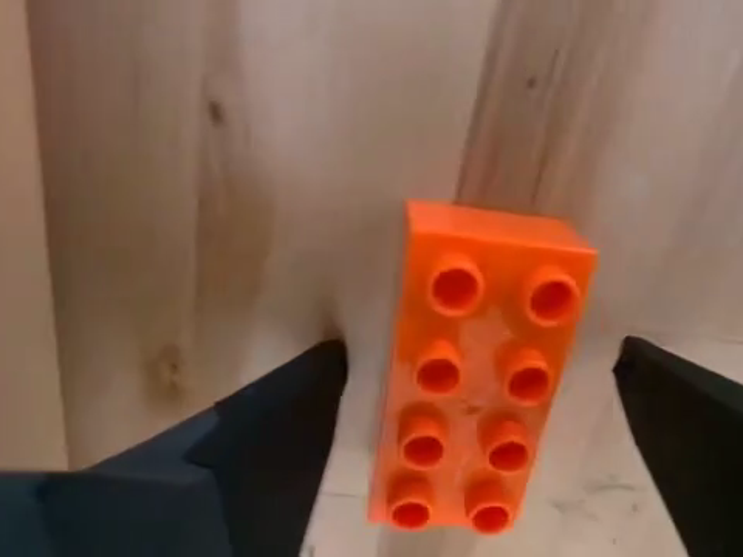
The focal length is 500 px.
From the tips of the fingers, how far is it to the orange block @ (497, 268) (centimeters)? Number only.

3.5

